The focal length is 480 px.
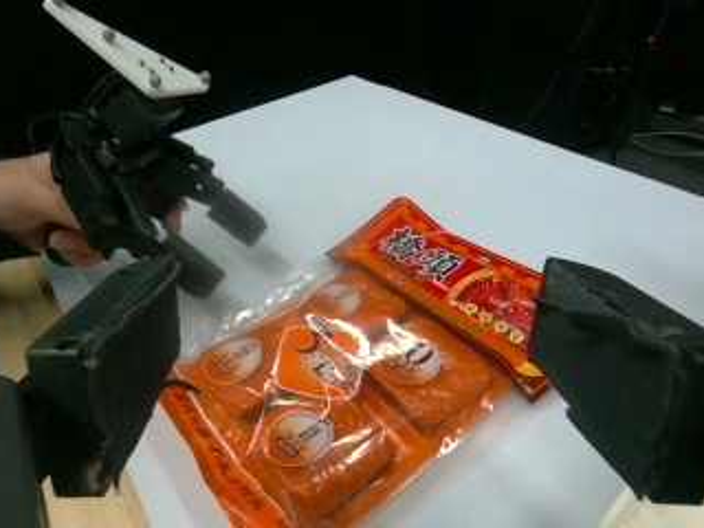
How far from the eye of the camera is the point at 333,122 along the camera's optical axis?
1.995 feet

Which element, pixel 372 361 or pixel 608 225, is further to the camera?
pixel 608 225

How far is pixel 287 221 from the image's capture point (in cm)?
43.9

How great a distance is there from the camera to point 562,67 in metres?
1.47

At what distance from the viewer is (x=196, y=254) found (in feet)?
0.88

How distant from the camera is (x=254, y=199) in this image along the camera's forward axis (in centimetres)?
47.1

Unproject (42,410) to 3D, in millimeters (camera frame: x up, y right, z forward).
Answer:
(-20, -43, 62)

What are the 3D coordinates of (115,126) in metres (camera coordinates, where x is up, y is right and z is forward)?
(0.082, -0.141, 0.272)

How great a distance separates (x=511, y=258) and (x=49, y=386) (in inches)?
14.42

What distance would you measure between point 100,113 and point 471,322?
0.860 ft

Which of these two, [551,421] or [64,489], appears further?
[551,421]

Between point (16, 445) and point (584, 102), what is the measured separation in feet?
6.04

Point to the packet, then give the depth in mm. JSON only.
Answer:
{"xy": [359, 364], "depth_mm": 281}

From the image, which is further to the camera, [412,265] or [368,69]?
[368,69]

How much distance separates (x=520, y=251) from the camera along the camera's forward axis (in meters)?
0.39

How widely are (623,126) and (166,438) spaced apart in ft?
5.90

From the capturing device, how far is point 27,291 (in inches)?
14.79

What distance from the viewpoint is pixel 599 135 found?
1.74 m
